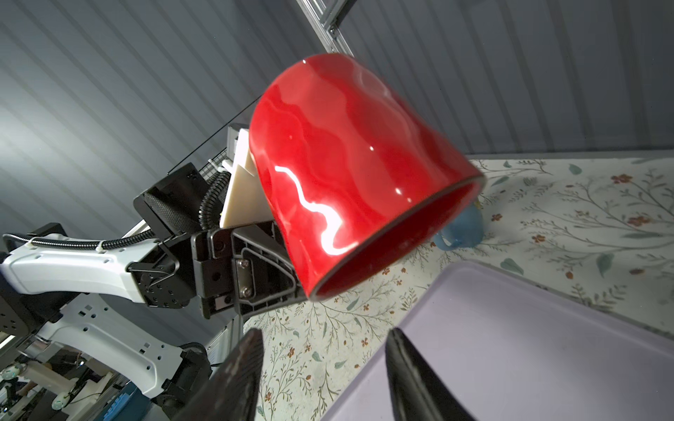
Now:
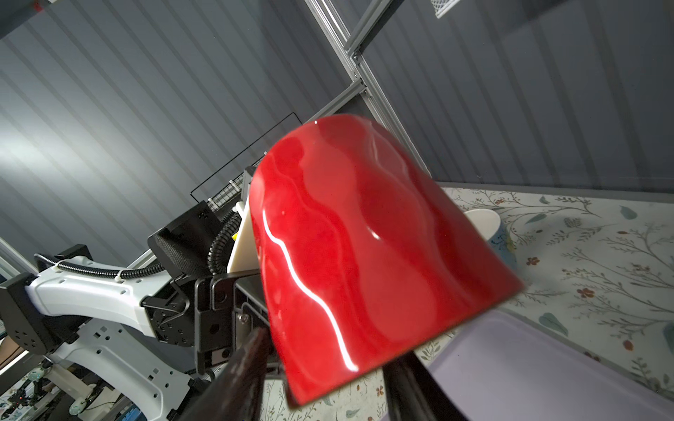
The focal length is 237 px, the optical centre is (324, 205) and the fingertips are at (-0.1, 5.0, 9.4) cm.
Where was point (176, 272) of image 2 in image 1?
[164, 233]
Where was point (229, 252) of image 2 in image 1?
[220, 208]
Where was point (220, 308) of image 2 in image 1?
[220, 257]
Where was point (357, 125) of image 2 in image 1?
[346, 60]
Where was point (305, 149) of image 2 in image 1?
[301, 84]
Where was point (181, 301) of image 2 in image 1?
[170, 263]
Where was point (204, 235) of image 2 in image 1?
[193, 196]
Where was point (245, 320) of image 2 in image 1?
[245, 265]
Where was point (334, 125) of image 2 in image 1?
[325, 61]
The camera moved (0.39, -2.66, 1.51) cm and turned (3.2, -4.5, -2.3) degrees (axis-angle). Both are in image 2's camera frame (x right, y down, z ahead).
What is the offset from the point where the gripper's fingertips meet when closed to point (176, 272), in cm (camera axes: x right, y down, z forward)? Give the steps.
Match in image 1: (164, 233)
Lens distortion: small, but non-square pixels can throw off triangulation
Depth by eye ≈ 23.5 cm
Right of the camera ≈ -14.8 cm
Down from the camera ≈ 6.2 cm
From the fingertips = (right, down, depth) − fingertips = (-14.8, 6.2, 23.5) − (-0.1, 5.0, 9.4) = (-14.7, 1.2, 14.1) cm
Between the fingers? no
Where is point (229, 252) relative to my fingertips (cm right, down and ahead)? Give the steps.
Match in image 1: (220, 208)
Lens distortion: small, but non-square pixels can throw off triangulation
Depth by eye ≈ 21.6 cm
Right of the camera ≈ -8.7 cm
Down from the camera ≈ 4.0 cm
From the fingertips = (right, down, depth) − fingertips = (-8.7, 4.0, 21.6) − (-0.1, 5.0, 9.4) = (-8.6, -1.0, 12.2) cm
Between the fingers? no
